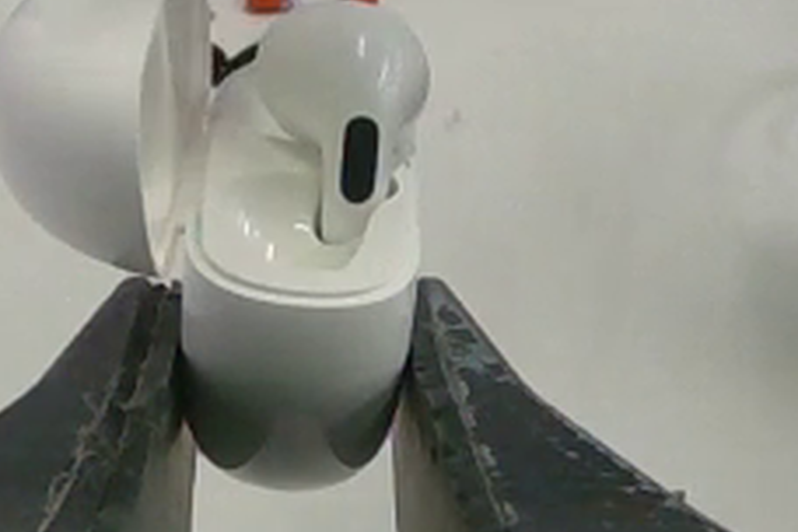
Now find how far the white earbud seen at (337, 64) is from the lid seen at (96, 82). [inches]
1
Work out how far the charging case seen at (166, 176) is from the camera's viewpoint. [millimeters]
118
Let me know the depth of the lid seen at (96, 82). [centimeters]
11
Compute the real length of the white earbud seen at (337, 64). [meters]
0.02
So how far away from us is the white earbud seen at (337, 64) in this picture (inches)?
5
